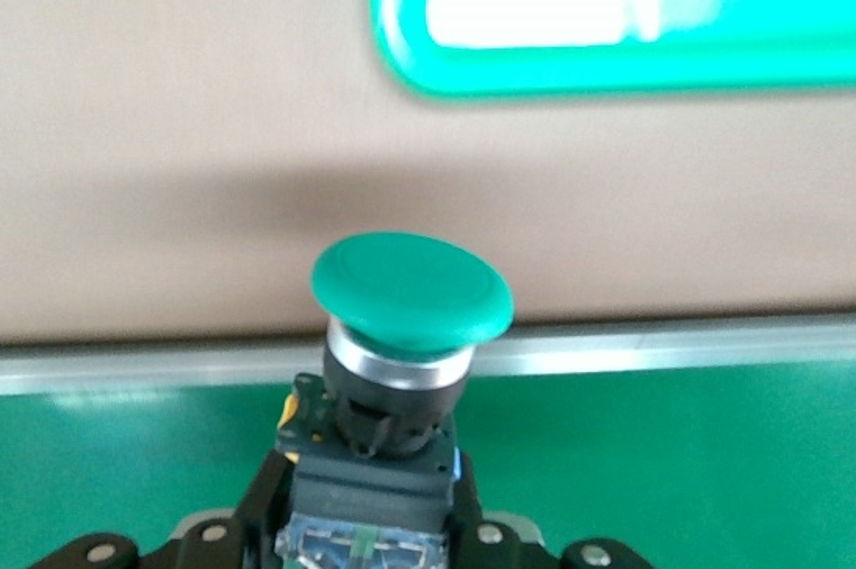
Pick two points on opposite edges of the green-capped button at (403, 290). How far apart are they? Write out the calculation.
Actual size ≈ 4.1 cm
Edges: (314, 265), (510, 321)
Size in the image = √((510 - 314)² + (321 - 265)²) = 204 px
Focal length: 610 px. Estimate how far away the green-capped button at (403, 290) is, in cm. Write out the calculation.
Distance = focal length · actual size / size in the image = 610 · 4.1 / 204 = 12.3 cm
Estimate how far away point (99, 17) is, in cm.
24.2
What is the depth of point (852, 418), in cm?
20.8
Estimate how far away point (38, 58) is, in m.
0.247
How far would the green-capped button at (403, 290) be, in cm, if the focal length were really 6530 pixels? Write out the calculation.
Distance = focal length · actual size / size in the image = 6530 · 4.1 / 204 = 131.2 cm
